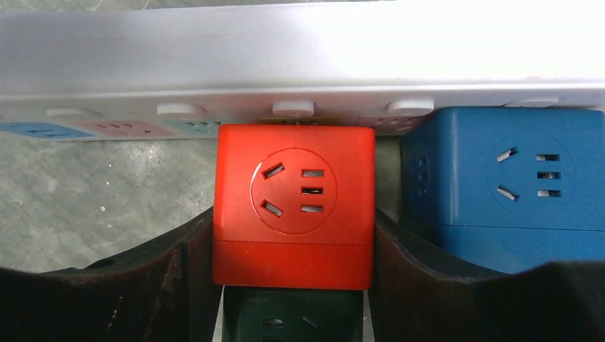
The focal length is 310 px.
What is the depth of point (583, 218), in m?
0.103
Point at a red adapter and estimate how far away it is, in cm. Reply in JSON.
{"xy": [295, 194], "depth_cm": 11.0}
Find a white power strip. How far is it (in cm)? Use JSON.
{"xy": [158, 74], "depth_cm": 9.7}
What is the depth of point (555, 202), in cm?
10.4
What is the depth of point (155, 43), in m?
0.098
